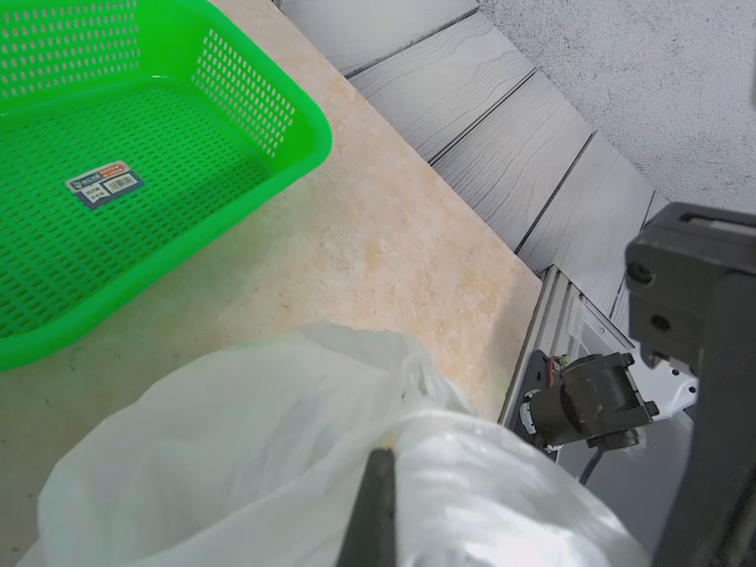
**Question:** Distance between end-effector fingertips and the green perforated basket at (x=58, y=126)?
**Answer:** The fingertips are 44.5 centimeters from the green perforated basket at (x=58, y=126).

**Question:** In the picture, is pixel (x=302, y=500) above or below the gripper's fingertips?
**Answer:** Pixel (x=302, y=500) appears below the gripper's fingertips in the picture.

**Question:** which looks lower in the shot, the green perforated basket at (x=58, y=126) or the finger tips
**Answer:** The finger tips are lower in the shot.

